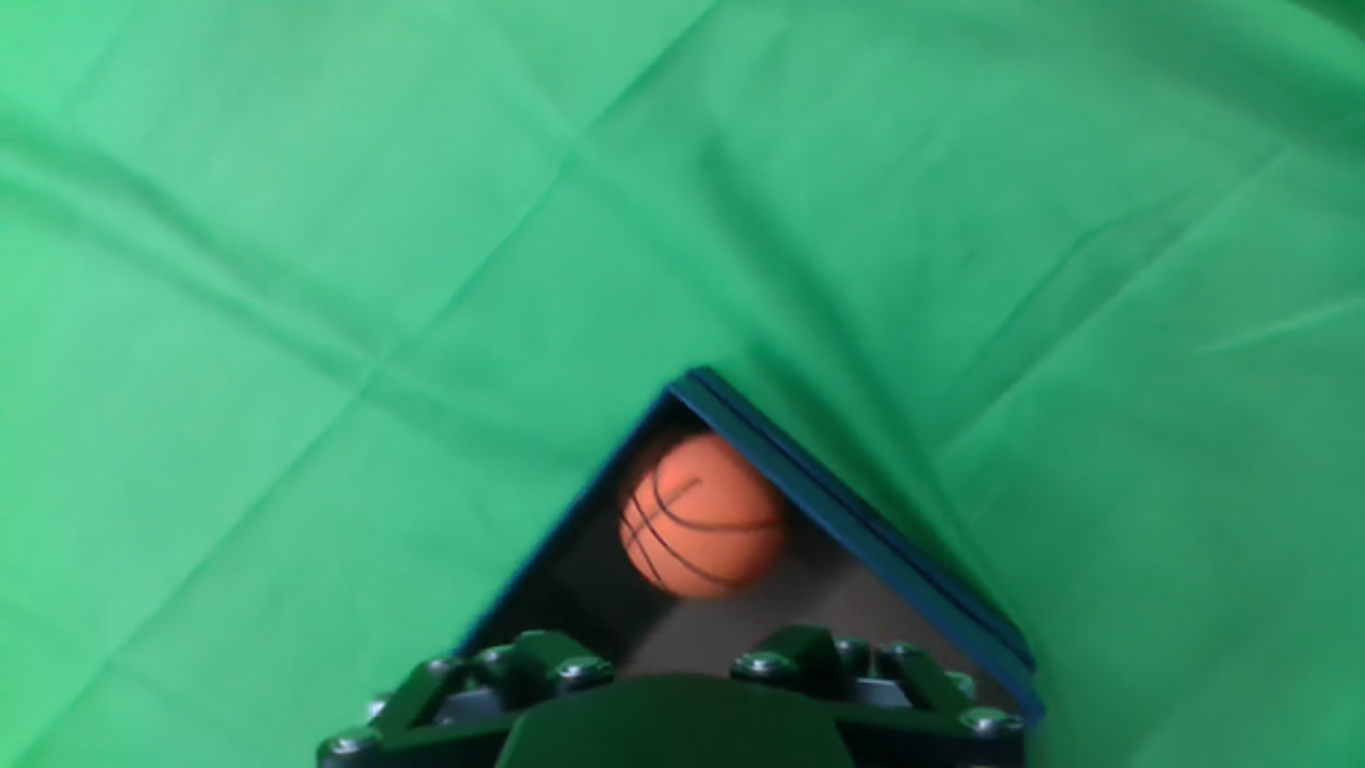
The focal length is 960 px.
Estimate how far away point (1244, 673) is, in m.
0.345
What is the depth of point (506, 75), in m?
0.380
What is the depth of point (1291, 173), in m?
0.334
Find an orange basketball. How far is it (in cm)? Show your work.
Location: (704, 530)
Edges: (652, 581), (755, 469)
Apparent size = sqrt((755 - 652)^2 + (581 - 469)^2) = 152 px
Physical size ≈ 5.1 cm
Distance from the camera = focal length * physical size / apparent size = 960 * 5.1 / 152 = 32.2 cm
